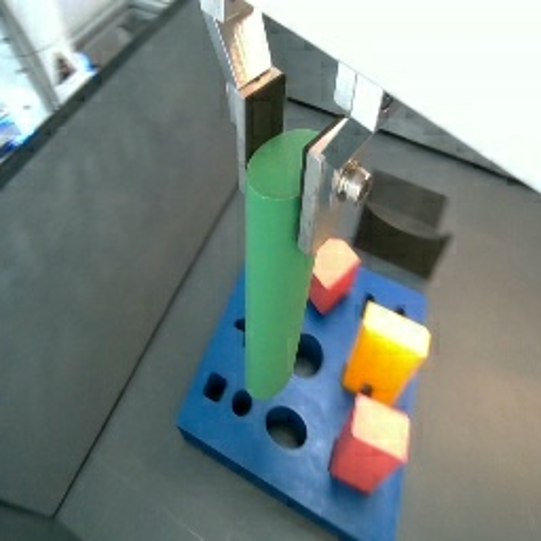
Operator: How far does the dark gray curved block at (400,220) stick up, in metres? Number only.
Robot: 0.063
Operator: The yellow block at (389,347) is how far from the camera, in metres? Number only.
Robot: 0.285
